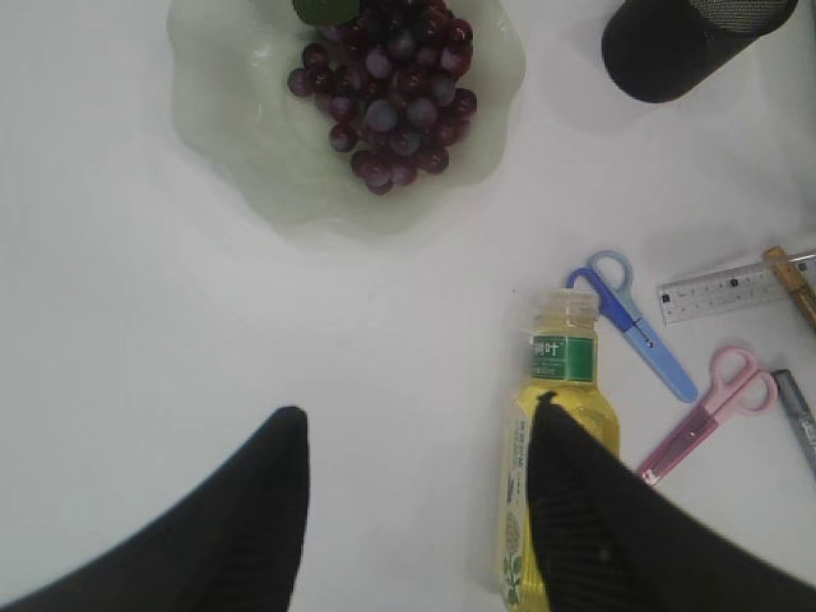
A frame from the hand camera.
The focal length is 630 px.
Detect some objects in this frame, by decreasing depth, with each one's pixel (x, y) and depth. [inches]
clear ruler: [752, 284], 18.2 in
brown pen: [794, 283], 18.0 in
pink scissors: [723, 400], 17.6 in
gray pen: [796, 408], 17.6 in
blue scissors: [617, 305], 17.5 in
black mesh pen holder: [653, 50], 16.5 in
white bowl: [233, 105], 16.3 in
yellow bottle: [564, 339], 15.6 in
purple grape bunch: [388, 77], 15.4 in

